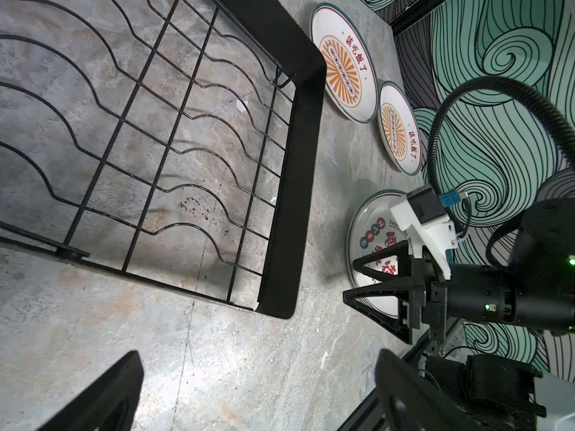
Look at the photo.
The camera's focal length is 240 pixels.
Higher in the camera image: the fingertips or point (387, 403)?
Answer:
the fingertips
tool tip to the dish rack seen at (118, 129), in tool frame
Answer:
109 millimetres left / 62 millimetres up / 143 millimetres forward
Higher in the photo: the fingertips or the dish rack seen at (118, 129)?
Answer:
the dish rack seen at (118, 129)
